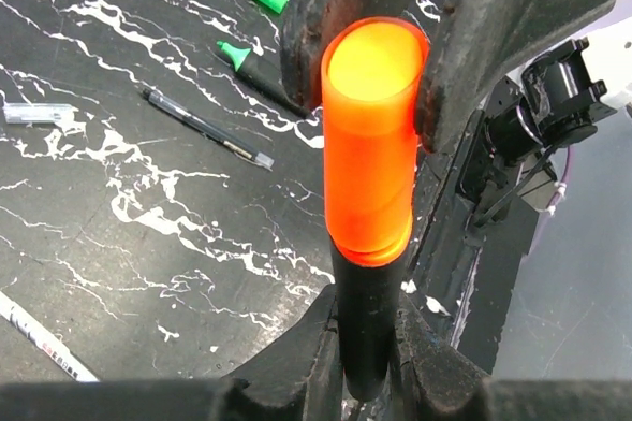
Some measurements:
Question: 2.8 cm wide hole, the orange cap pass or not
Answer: Yep

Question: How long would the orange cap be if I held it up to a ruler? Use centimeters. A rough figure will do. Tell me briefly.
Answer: Estimated 4 cm.

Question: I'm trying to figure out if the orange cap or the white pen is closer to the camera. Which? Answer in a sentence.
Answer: The orange cap is the nearer one.

